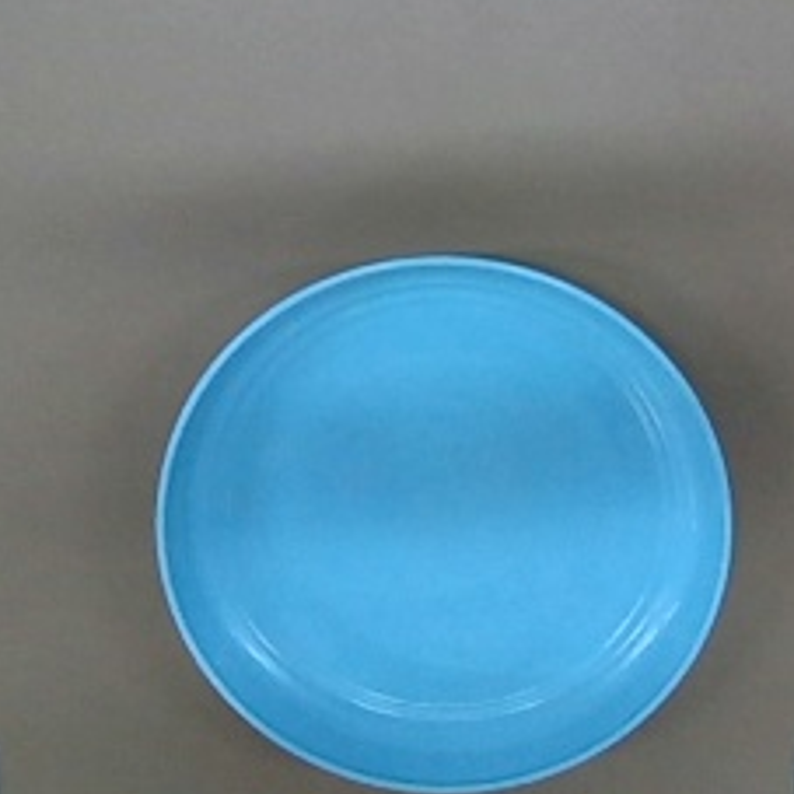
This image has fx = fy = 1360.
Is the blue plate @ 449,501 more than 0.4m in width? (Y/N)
N
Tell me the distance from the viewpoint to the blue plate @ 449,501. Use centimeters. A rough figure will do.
48
